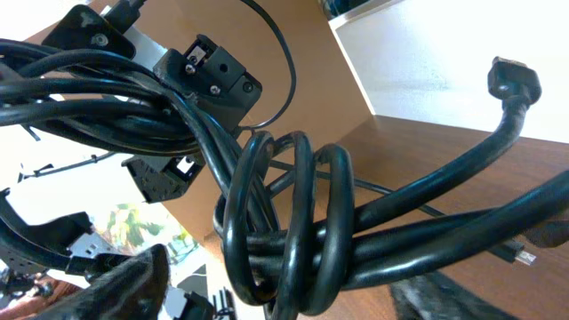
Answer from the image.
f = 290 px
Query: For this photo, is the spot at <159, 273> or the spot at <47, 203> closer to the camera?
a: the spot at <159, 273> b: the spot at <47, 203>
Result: a
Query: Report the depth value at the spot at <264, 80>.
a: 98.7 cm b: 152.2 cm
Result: a
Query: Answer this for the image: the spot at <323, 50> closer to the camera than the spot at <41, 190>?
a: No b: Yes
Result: a
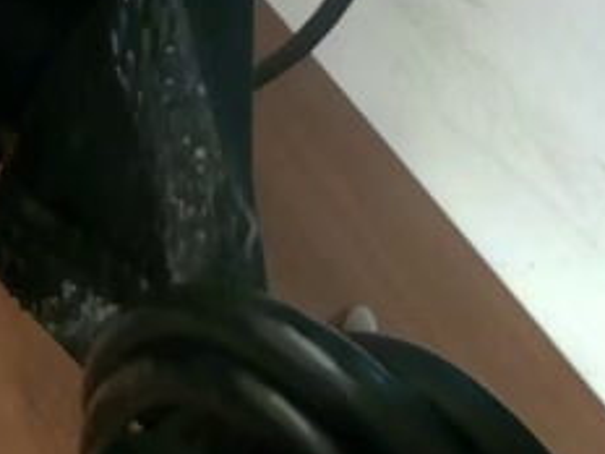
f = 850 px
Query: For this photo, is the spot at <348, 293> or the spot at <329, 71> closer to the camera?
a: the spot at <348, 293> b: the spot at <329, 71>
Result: a
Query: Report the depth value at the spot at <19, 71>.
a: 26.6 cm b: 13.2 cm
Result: b
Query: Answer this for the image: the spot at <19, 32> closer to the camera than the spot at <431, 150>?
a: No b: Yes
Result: b
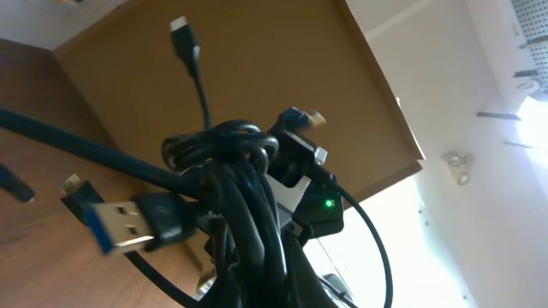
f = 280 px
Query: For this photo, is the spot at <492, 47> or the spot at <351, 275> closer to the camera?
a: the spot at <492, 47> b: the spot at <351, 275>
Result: a
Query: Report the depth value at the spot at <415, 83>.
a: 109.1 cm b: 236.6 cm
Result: b
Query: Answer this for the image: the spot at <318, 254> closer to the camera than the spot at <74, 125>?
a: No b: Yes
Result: a
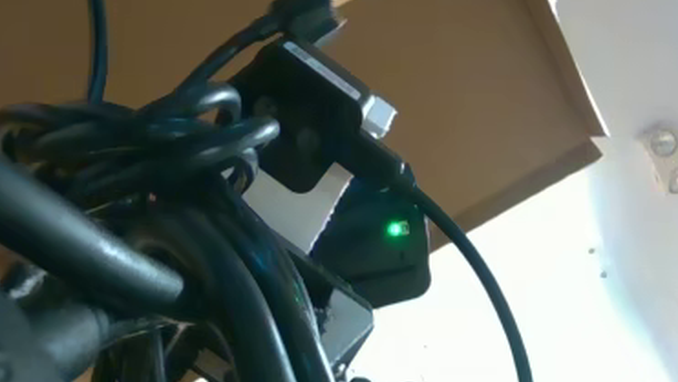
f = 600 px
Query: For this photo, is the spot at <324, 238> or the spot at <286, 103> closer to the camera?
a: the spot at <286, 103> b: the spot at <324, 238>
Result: a
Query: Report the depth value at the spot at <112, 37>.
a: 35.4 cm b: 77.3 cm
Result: b
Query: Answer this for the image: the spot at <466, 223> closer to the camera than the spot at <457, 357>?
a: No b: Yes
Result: b
